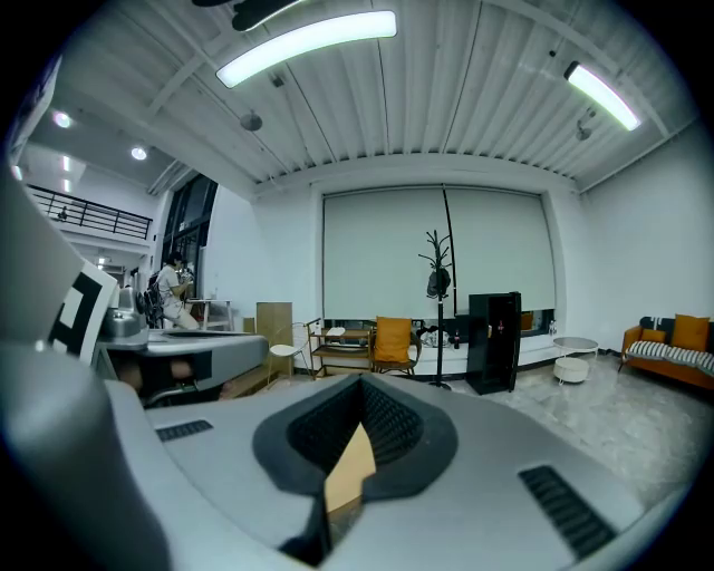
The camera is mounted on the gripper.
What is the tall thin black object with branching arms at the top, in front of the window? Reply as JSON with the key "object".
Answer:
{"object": "coat stand"}
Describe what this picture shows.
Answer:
A wide fisheye view from a grey robot or gripper shows a white-walled room with a large covered window, some furniture, and a person standing at the left.
Which one is deeper in the image, the spot at pixel (301,341) or the coat stand near (437,278)?
Answer:
spot at pixel (301,341)
Can you tell me whether the spot at pixel (248,251) or the orange chair near (392,341) is closer to the camera?
Answer:
orange chair near (392,341)
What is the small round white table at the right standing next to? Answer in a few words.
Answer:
an orange sofa
